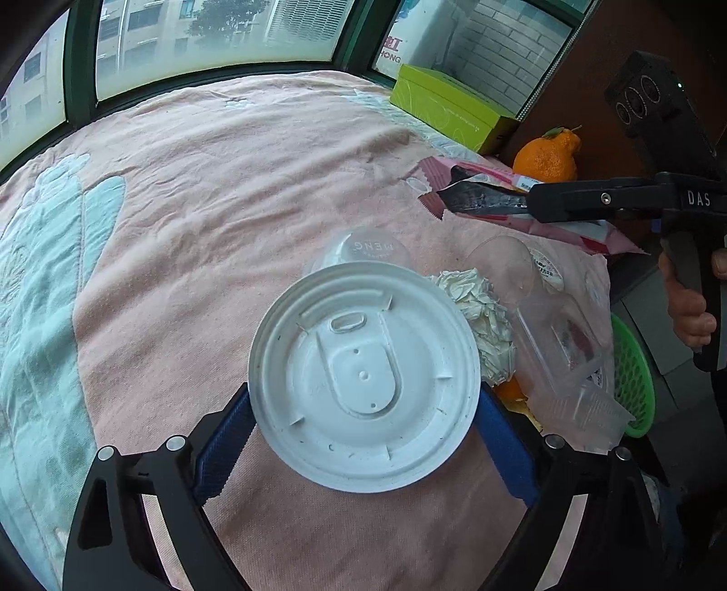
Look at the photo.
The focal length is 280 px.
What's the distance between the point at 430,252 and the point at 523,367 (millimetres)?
115 millimetres.
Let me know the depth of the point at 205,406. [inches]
4.3 inches.
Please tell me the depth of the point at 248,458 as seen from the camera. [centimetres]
10.3 centimetres.
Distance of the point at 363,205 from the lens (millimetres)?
214 millimetres.
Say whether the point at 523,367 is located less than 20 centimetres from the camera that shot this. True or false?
True.
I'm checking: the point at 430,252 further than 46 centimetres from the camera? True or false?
False.
